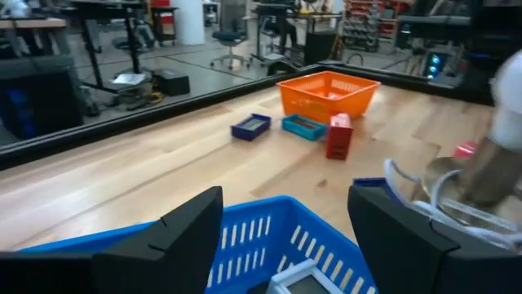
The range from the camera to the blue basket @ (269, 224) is 0.180 m.
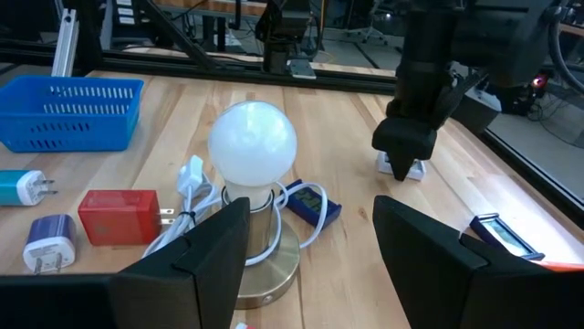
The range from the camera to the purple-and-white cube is 0.229 m.
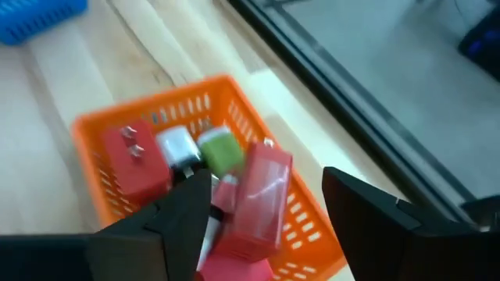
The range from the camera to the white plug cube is 0.175 m.
